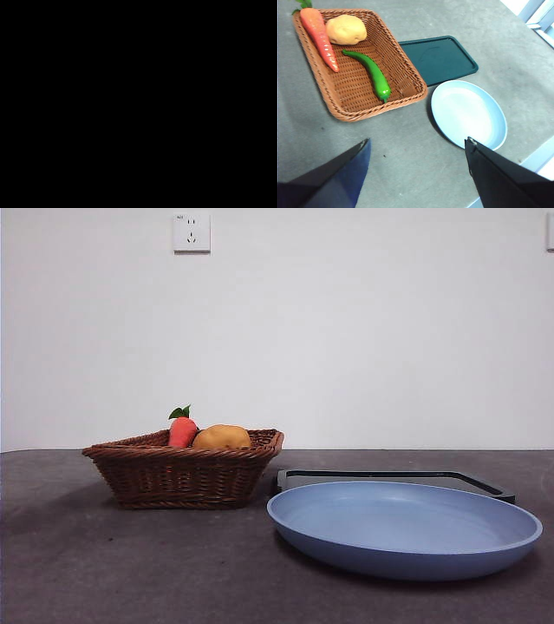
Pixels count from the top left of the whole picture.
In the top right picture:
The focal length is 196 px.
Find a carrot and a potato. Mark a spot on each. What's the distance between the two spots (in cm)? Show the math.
Carrot: pixel (319, 36), depth ≈ 39.9 cm
Potato: pixel (345, 29), depth ≈ 42.9 cm
Gap in the image plane ≈ 4.8 cm
Depth gap = 42.9 - 39.9 = 3.0 cm
Straight-line distance = sqrt(gap in the image plane^2 + depth gap^2) = sqrt(4.8^2 + 3.0^2) = 5.7 cm
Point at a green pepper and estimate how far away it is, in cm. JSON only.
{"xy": [371, 73], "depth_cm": 41.8}
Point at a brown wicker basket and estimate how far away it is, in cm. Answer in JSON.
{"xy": [407, 74], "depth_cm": 43.6}
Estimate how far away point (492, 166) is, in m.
0.093
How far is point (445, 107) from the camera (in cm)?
48.4
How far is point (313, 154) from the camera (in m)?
0.330
